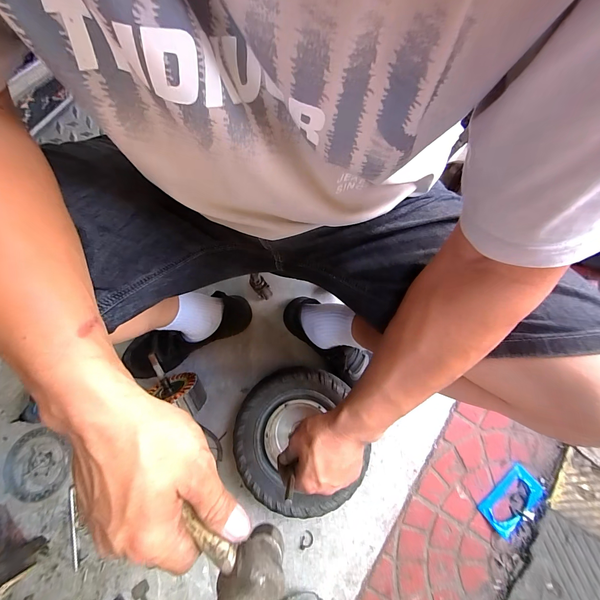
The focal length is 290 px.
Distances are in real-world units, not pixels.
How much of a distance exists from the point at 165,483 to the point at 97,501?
0.04 metres

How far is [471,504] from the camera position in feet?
1.97

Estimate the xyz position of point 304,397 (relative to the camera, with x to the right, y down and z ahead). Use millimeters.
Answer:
(8, 187, 566)

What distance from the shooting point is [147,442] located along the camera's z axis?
19.2 centimetres

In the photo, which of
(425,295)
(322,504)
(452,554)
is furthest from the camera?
(452,554)

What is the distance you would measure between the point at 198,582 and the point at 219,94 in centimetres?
77.0

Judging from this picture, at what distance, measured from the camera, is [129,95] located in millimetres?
193

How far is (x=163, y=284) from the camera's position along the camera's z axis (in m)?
0.35

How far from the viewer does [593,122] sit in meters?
0.14

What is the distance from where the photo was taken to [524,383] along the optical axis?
0.28 m

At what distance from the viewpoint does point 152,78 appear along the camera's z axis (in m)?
0.17

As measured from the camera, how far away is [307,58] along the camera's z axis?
0.15 metres

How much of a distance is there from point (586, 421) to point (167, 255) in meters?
0.43

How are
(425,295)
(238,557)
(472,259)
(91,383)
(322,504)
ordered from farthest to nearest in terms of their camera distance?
(322,504) > (425,295) > (472,259) > (238,557) > (91,383)

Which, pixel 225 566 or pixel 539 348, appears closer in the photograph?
pixel 225 566

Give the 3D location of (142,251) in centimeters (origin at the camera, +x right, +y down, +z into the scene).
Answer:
(-17.1, -5.3, 31.9)

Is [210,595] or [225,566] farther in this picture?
[210,595]

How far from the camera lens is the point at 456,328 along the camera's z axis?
0.25 meters

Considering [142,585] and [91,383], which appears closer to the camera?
[91,383]

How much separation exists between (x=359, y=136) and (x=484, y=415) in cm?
66.7

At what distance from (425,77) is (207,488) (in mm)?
290

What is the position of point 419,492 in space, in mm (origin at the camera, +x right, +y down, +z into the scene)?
(241, 388, 592)

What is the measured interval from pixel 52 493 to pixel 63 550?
104 millimetres
